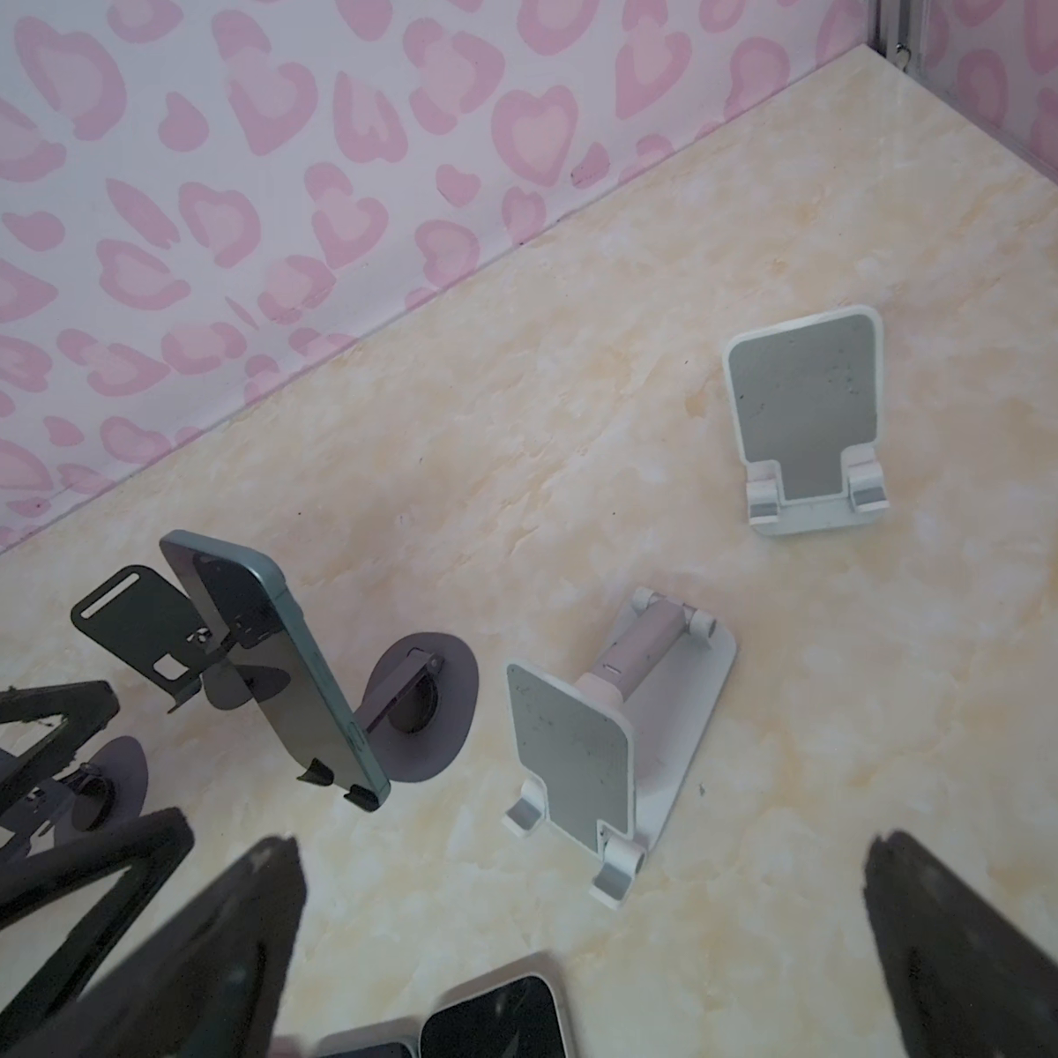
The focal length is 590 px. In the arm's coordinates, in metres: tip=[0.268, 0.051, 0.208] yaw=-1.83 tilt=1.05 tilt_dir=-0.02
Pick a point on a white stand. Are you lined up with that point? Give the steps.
White stand: pixel (610, 736)
Spot straight below the gripper: (754, 892)
Offset right in the image ≈ -0.033 m
Offset up in the image ≈ 0.046 m
Image right, in the arm's axes = (cos(yaw), sin(yaw)) = (cos(-1.83), sin(-1.83)) = (-0.256, -0.967)
Image up, in the arm's axes = (-sin(yaw), cos(yaw)) = (0.967, -0.256)
Move = offset right · image right + offset up · image up = -0.033 · (-0.256, -0.967) + 0.046 · (0.967, -0.256) = (0.053, 0.020) m
New position = tip + move = (0.268, 0.051) + (0.053, 0.020) = (0.321, 0.071) m
Length of the move = √(0.053² + 0.020²) = 0.057 m
Lined up (within 0.02 m)? 0.057 ≥ 0.02, so no
